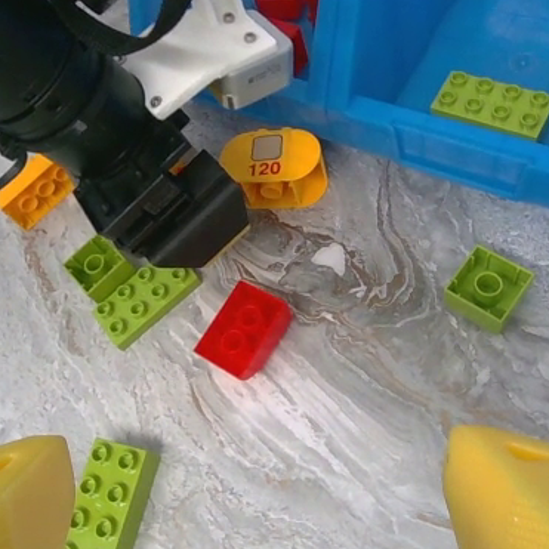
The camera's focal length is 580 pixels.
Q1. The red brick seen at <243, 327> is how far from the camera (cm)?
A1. 31.2cm, roughly.

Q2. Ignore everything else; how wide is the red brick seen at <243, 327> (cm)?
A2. About 3.7cm.

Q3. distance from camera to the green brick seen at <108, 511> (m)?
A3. Close to 0.284m.

